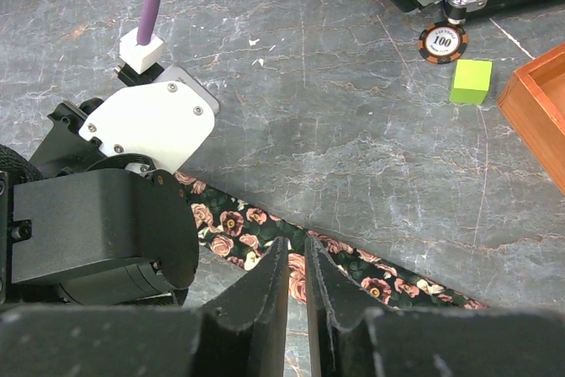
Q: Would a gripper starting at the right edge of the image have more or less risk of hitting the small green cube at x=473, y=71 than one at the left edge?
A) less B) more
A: B
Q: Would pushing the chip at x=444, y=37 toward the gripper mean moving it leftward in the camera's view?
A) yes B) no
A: A
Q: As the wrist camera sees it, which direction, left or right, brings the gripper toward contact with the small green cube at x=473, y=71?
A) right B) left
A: A
